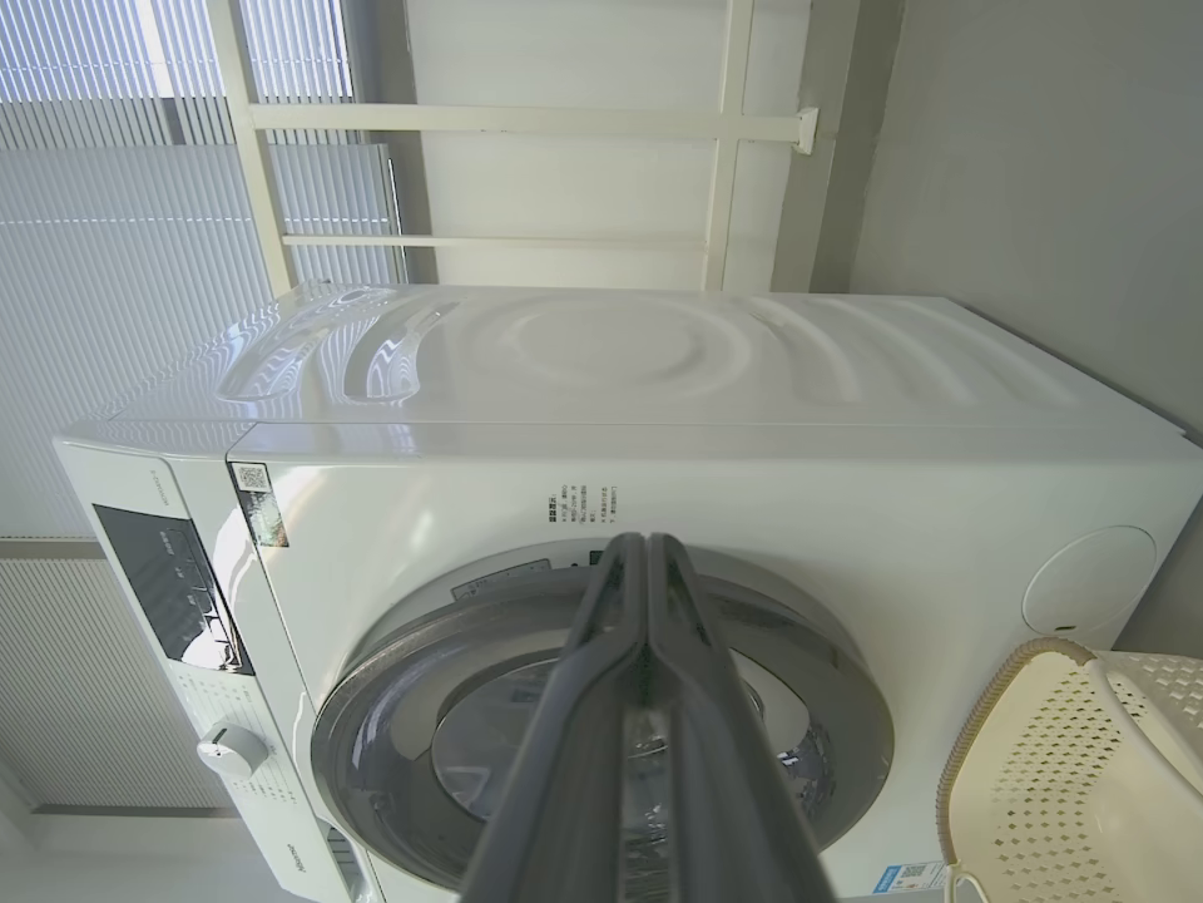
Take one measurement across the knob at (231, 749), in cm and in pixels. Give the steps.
Physical span ≈ 5.0 cm
Edge pixels: (209, 731), (255, 769)
Span in pixels = √((255 - 209)² + (769 - 731)²) = 60 px
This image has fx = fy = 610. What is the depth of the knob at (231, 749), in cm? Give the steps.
Distance from the camera = focal length · physical span / span in pixels = 610 · 5.0 / 60 = 50.8 cm
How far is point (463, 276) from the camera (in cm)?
110.5
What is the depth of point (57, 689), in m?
1.541
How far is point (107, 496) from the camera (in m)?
0.396
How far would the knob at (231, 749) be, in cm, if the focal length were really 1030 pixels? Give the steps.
Distance from the camera = focal length · physical span / span in pixels = 1030 · 5.0 / 60 = 85.8 cm
